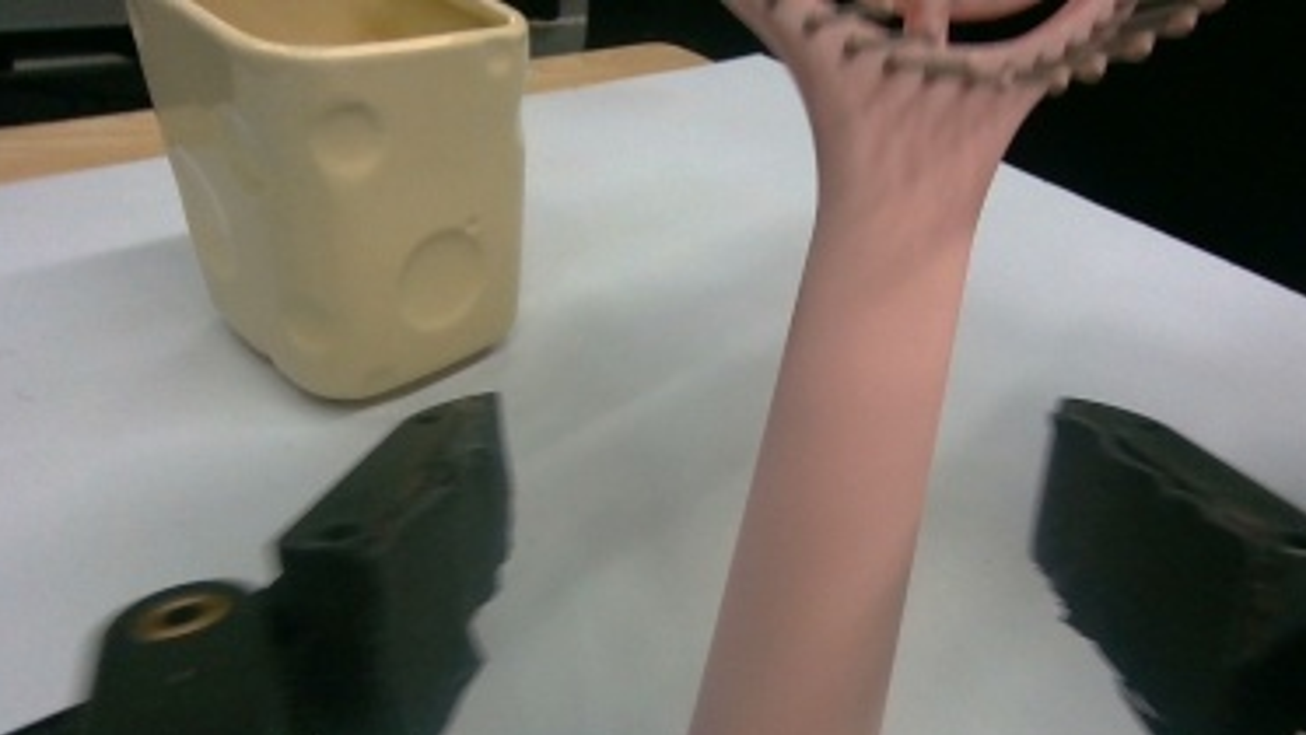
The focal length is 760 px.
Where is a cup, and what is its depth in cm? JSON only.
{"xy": [334, 103], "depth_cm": 17.7}
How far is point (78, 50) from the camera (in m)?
1.560
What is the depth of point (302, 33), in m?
0.234
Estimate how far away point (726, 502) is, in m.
0.242
